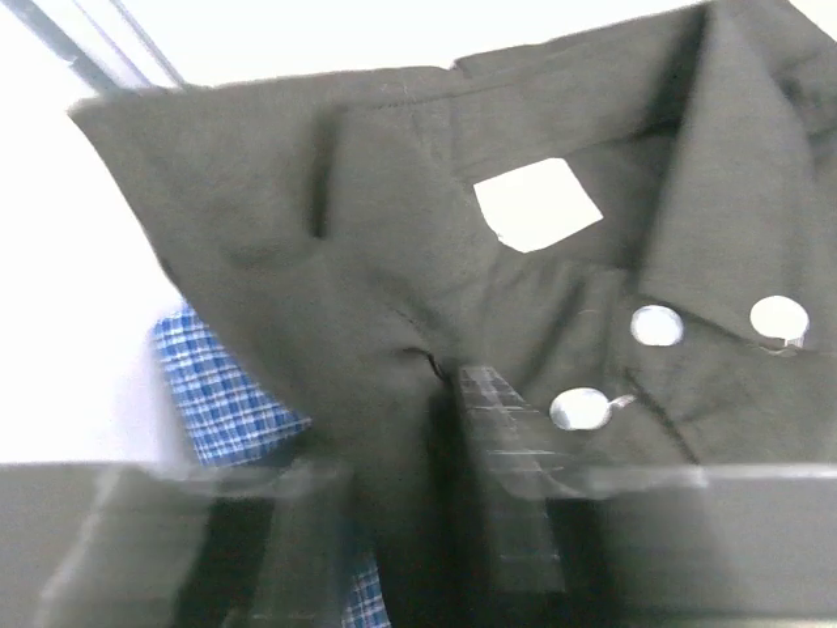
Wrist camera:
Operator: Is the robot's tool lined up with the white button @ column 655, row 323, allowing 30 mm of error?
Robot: Nope.
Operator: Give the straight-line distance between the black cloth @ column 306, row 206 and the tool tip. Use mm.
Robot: 69 mm.
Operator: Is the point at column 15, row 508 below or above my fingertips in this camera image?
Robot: Below.
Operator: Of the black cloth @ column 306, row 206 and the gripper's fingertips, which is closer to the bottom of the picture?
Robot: The gripper's fingertips.
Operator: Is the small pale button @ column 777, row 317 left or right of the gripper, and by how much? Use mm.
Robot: 112 mm to the right.
